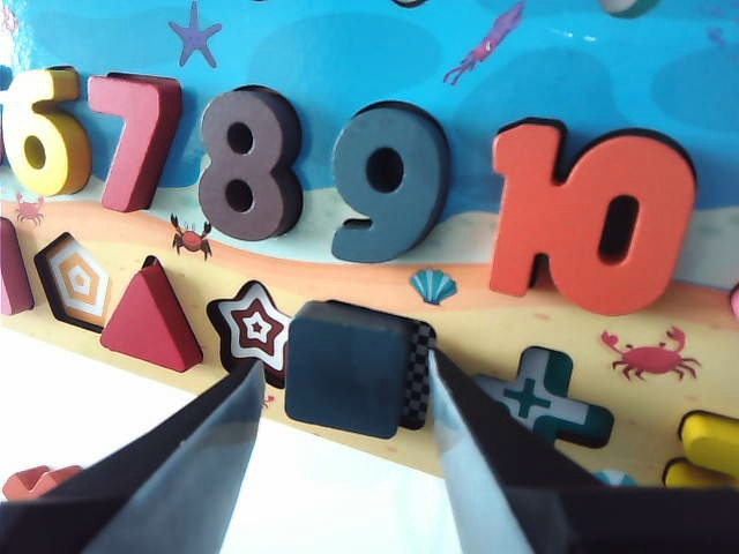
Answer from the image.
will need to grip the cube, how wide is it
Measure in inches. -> 1.3 inches
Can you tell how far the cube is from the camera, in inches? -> 5.6 inches
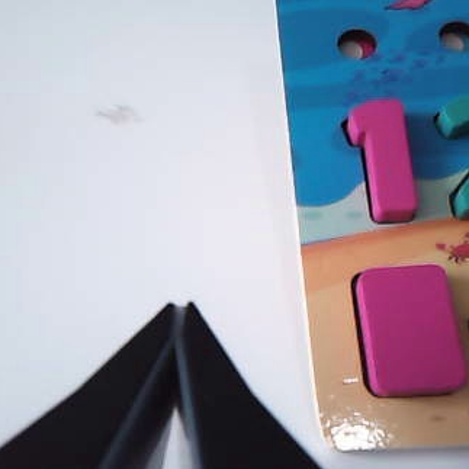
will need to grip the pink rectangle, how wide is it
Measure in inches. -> 1.1 inches
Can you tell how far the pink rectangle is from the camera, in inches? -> 7.1 inches
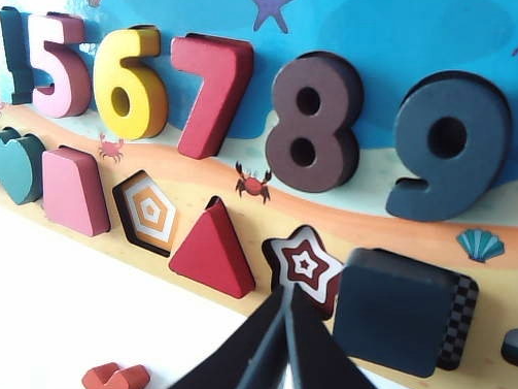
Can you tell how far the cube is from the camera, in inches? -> 5.5 inches
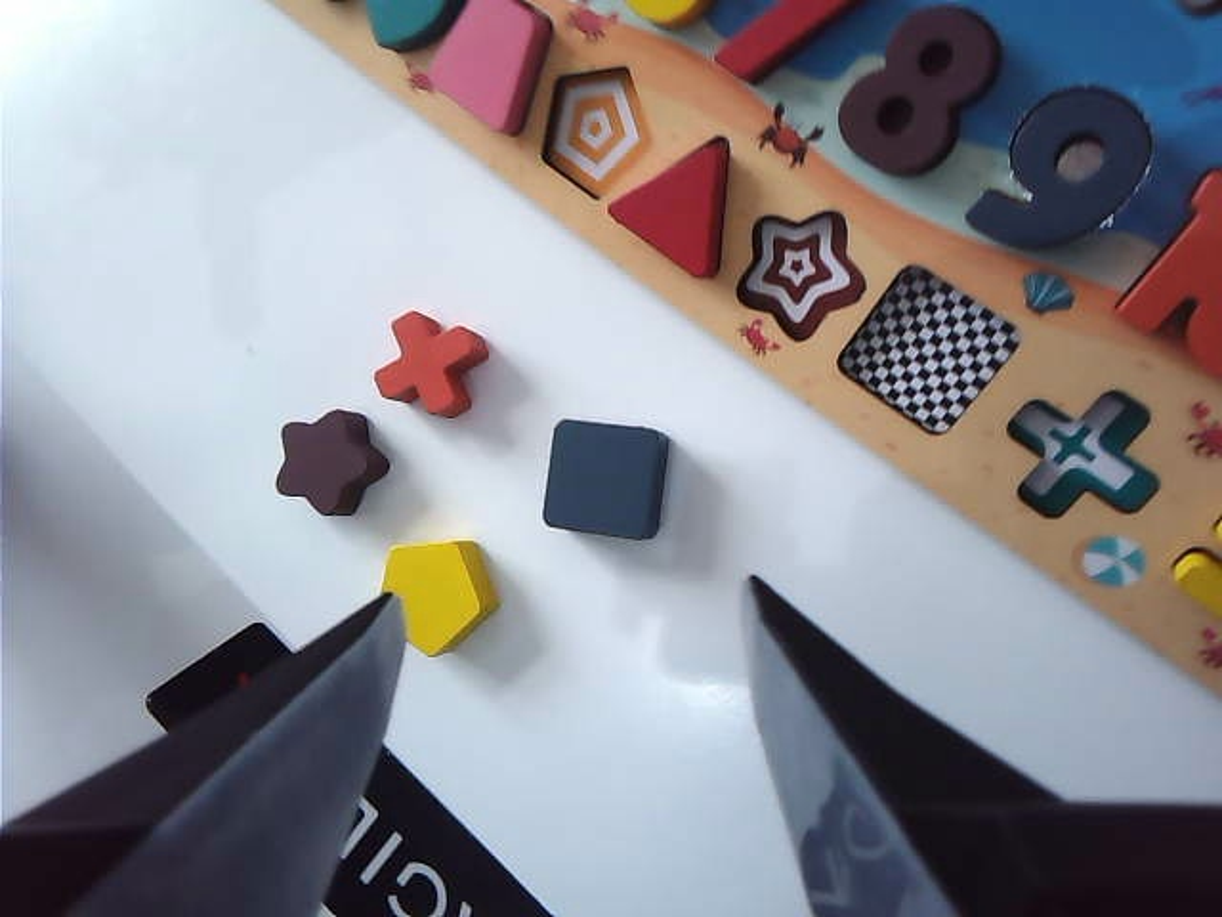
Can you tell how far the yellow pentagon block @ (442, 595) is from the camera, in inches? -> 10.5 inches
